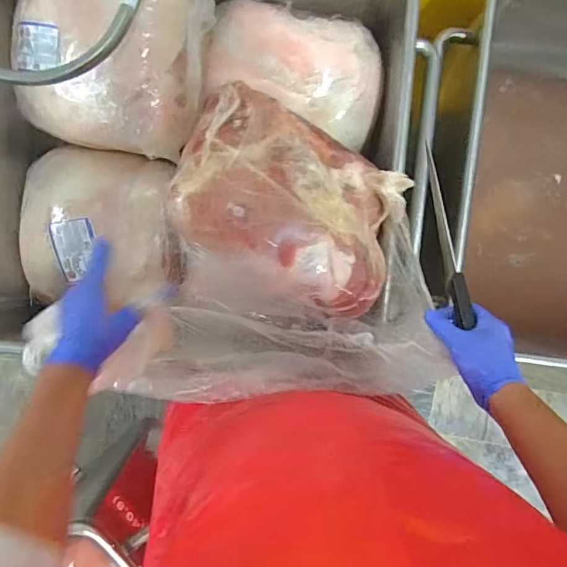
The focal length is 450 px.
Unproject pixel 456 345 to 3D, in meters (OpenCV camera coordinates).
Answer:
(0.212, 0.075, 0.548)

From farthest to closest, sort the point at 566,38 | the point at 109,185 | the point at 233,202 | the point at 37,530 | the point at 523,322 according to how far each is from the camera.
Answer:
1. the point at 523,322
2. the point at 566,38
3. the point at 109,185
4. the point at 233,202
5. the point at 37,530

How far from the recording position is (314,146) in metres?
0.666

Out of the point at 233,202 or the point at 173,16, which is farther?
the point at 173,16

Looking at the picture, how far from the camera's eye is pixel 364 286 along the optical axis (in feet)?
2.017

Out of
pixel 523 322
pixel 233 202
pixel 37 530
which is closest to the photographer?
pixel 37 530

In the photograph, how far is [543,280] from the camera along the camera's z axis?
1.208m

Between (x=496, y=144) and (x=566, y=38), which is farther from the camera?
(x=496, y=144)

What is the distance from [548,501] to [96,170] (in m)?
0.742

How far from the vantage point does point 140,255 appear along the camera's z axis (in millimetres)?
761

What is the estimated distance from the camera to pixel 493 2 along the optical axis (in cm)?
72.2

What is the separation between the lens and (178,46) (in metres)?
0.663

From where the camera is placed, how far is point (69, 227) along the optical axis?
2.437 ft

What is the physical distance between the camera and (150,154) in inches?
27.53

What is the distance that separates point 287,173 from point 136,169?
0.280 metres

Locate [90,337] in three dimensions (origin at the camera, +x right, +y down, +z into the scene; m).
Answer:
(-0.216, 0.060, 0.500)

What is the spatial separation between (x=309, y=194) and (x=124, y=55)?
0.330 meters

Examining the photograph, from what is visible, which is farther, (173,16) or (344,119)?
(344,119)

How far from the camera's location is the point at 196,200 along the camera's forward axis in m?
0.557

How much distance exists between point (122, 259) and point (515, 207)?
3.050 feet

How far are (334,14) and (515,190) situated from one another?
63.1 cm

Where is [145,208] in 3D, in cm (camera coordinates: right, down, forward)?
(-23.3, -12.7, 75.6)

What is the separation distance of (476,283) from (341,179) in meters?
0.838
